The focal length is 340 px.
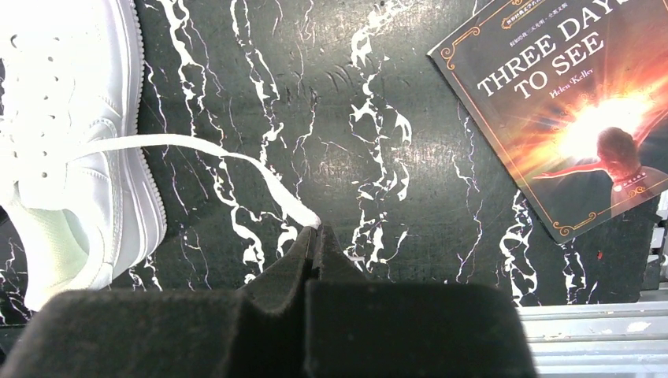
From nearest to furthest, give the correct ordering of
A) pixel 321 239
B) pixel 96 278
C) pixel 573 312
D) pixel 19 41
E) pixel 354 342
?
pixel 354 342 < pixel 321 239 < pixel 19 41 < pixel 96 278 < pixel 573 312

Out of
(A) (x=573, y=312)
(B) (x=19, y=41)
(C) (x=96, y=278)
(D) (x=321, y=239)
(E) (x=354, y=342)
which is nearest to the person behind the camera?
(E) (x=354, y=342)

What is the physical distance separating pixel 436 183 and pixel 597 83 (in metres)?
0.141

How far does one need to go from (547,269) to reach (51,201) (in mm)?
417

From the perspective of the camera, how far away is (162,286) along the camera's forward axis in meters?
0.378

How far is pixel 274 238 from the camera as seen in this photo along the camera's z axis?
343mm

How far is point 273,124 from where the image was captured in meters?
0.303

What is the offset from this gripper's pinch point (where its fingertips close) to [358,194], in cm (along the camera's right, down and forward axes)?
(3.0, -1.6, 16.9)

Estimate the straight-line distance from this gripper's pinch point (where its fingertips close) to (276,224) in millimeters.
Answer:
195

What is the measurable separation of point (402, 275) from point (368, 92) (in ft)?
0.596

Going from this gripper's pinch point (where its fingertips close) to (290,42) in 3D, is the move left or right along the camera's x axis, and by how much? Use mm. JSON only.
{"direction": "left", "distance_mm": 28}

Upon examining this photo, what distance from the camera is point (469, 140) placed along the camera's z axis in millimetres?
292

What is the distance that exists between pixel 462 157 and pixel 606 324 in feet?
0.778

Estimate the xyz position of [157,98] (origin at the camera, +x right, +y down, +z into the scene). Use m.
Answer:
(-0.159, -0.085, 0.305)

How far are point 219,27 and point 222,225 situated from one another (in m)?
0.182

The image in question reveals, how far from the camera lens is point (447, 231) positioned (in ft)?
1.060

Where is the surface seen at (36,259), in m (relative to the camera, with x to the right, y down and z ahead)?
(-0.234, 0.053, 0.266)

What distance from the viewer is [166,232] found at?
35.3 cm

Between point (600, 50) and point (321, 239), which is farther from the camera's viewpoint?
point (600, 50)

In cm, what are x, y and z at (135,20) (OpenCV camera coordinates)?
(-16.4, -14.1, 27.8)

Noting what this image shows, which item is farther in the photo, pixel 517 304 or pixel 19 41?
pixel 517 304

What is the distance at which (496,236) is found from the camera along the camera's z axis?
0.320m

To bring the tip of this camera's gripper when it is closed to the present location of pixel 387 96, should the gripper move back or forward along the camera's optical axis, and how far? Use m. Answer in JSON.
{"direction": "forward", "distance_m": 0.137}

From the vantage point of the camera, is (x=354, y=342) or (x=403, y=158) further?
(x=403, y=158)

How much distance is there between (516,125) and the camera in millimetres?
275

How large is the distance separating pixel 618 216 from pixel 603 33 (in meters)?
0.160

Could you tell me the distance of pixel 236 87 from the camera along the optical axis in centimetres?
29.5
